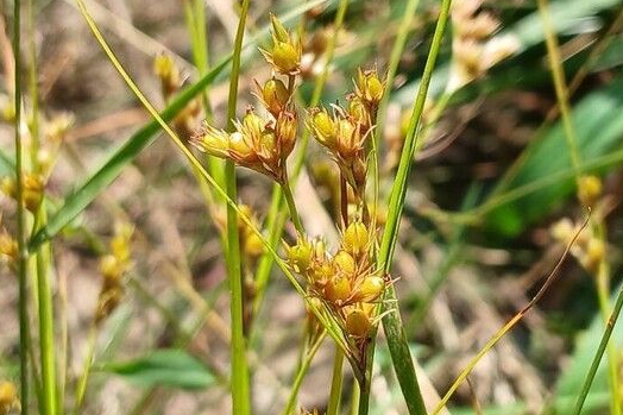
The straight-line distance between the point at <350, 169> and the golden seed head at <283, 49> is 0.01 m.
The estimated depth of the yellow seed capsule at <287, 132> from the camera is 0.12 m.
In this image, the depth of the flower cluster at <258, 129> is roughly 0.13 m.
